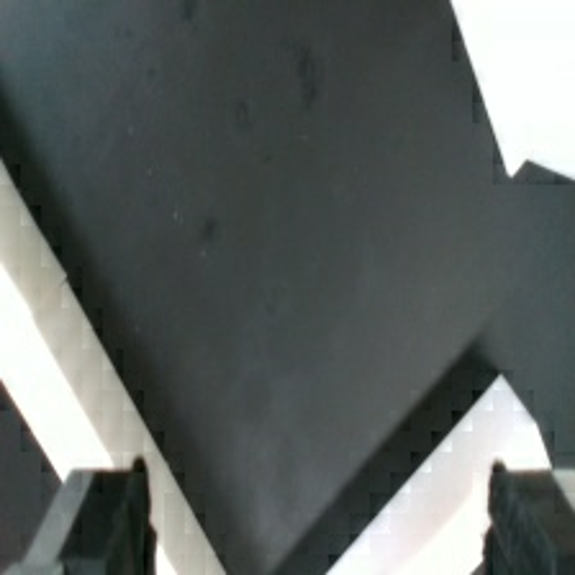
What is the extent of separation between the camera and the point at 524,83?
0.183m

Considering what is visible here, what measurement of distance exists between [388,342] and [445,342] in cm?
2.9

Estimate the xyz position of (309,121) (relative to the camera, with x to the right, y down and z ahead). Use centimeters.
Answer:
(0.8, -4.1, 18.3)

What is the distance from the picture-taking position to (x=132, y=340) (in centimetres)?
19.6

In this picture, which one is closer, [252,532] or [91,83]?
[91,83]

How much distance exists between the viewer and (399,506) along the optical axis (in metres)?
0.211

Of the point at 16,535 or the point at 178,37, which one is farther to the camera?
the point at 16,535

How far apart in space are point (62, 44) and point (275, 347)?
12.0cm

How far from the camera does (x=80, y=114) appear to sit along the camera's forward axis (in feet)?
0.583

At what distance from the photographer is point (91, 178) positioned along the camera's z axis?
7.18 inches

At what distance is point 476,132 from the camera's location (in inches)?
7.37

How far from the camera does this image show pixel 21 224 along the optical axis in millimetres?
177

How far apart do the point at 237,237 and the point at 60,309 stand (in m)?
0.079

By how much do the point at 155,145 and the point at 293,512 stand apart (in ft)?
0.411

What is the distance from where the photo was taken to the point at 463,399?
20.9 centimetres

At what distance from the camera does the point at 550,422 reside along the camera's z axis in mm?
214

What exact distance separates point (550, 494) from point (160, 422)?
0.172 m

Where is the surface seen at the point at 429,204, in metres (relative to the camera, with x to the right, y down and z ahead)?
(0.065, -0.021, 0.192)

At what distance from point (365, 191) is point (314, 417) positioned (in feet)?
0.227

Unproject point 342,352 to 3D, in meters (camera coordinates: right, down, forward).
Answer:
(0.026, 0.020, 0.202)
